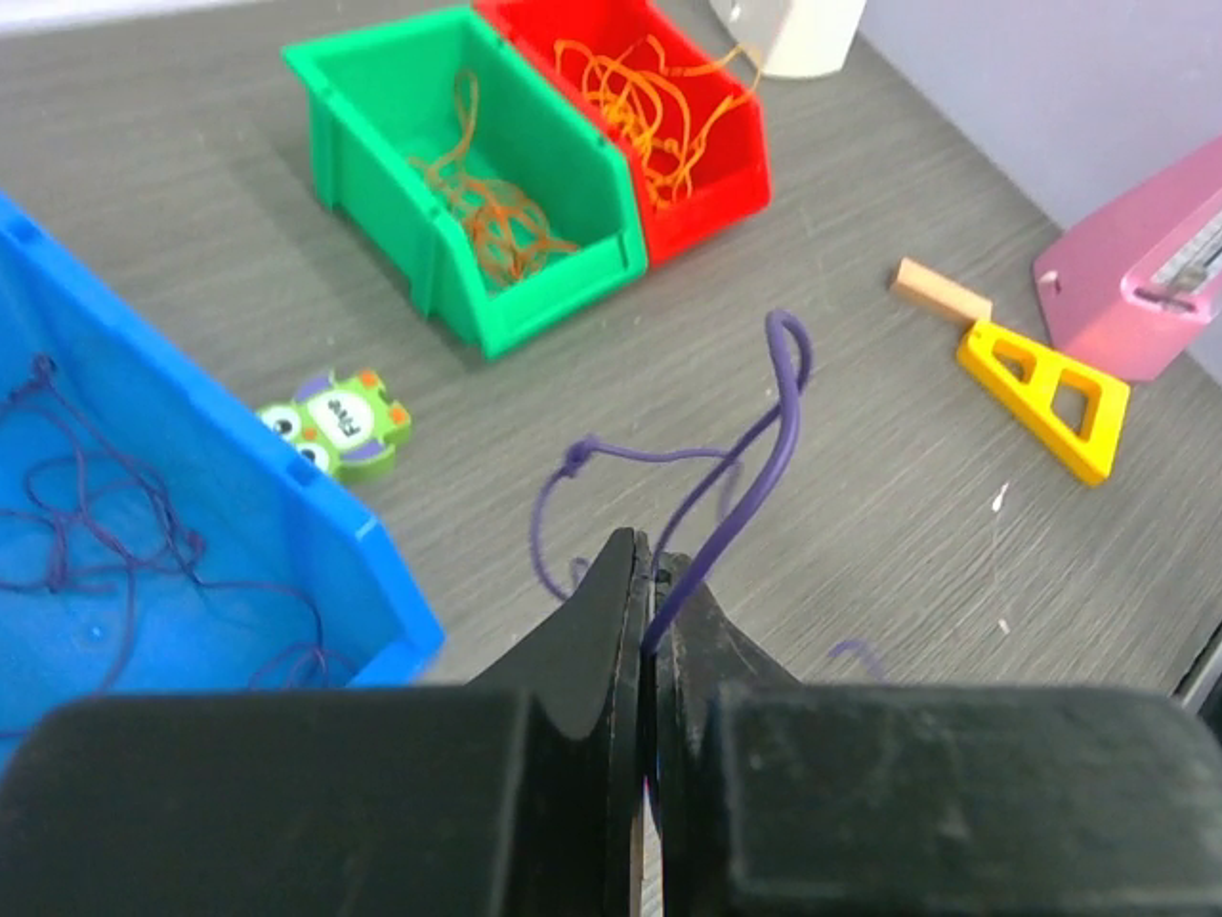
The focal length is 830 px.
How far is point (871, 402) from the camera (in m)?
0.53
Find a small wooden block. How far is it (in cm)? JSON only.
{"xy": [923, 285], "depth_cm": 58.8}
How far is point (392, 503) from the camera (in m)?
0.40
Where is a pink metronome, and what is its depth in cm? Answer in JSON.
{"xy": [1137, 268], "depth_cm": 56.6}
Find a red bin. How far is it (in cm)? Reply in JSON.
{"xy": [694, 214], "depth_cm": 50.7}
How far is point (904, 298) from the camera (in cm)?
59.4
